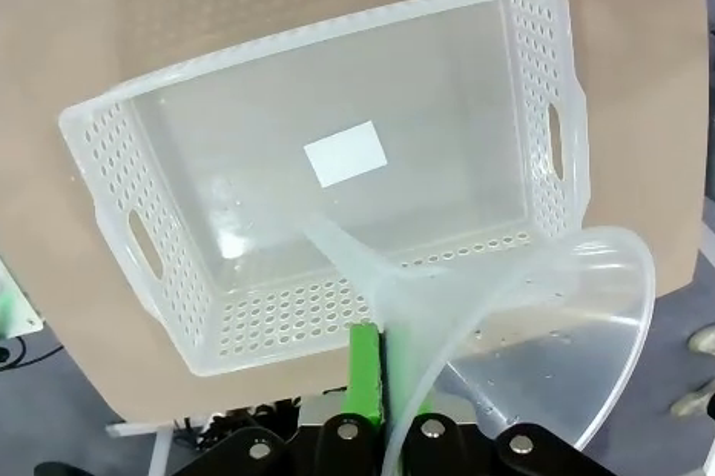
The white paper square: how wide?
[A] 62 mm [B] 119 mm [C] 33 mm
C

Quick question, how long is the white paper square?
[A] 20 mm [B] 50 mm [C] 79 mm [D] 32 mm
B

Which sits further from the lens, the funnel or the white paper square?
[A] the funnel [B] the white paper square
B

